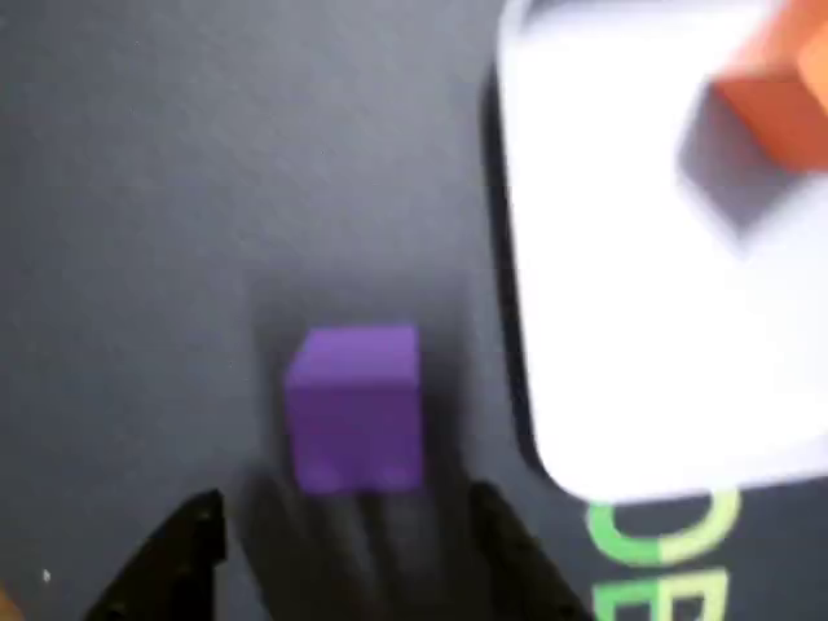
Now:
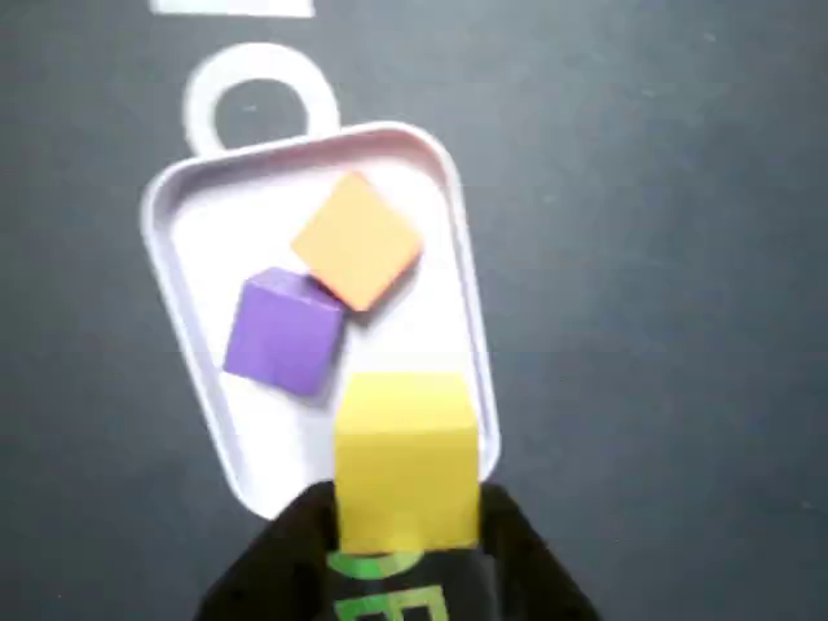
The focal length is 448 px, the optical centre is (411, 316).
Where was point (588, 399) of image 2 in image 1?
out of view
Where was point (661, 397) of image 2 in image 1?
out of view
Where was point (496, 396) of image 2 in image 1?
out of view
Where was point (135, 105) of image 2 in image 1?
out of view
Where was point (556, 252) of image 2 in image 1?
out of view
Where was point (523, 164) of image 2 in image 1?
out of view
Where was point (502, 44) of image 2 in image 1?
out of view
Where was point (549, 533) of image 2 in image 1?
out of view
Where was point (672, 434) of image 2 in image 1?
out of view
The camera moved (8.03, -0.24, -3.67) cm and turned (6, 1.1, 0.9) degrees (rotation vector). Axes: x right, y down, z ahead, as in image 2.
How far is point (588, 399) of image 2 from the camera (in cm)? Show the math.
Same point in image 1: out of view, so can't triangulate
Depth by eye: about 14.3 cm
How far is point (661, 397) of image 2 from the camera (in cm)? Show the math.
Same point in image 1: out of view, so can't triangulate
Depth by eye: about 14.4 cm
